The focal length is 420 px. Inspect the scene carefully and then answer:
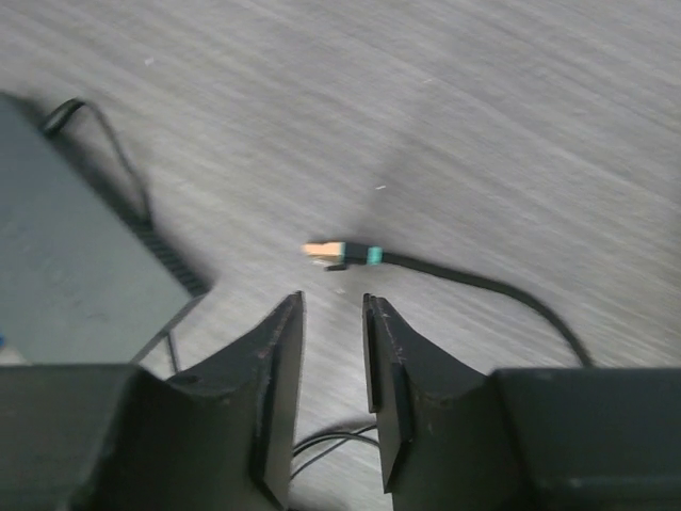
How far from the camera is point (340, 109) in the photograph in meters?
0.238

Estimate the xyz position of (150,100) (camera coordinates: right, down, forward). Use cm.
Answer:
(-11.2, -9.1, 24.5)

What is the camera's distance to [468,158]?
9.25 inches

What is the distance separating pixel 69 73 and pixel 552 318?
31.8cm

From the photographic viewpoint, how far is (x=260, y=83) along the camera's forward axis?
0.240 m

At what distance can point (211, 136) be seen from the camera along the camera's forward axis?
0.801ft

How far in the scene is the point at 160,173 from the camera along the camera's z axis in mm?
248

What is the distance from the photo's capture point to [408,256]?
24.1 centimetres

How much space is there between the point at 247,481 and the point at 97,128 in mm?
249

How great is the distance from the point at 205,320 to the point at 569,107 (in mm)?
243

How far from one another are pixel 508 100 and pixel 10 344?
0.313 meters

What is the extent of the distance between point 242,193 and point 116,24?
0.124 metres

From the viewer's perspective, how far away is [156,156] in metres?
0.247

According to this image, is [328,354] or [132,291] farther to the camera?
[328,354]

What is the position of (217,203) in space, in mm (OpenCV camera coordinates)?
(-72, -31, 247)

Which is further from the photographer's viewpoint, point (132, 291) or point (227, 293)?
point (227, 293)

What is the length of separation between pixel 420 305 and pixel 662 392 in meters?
0.212

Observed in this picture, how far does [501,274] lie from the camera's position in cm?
23.8

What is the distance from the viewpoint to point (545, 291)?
0.779 feet

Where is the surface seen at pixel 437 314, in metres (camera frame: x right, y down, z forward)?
(0.056, 0.034, 0.243)
